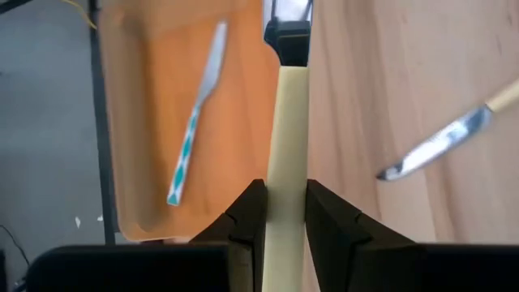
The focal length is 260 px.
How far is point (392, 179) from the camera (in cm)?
24.7
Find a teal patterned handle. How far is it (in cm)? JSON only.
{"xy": [182, 163], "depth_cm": 30.6}
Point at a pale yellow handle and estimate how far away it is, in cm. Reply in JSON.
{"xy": [289, 140], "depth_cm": 9.3}
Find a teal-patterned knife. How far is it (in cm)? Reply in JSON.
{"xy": [213, 67], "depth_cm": 30.8}
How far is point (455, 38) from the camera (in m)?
0.23
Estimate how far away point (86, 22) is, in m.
1.58
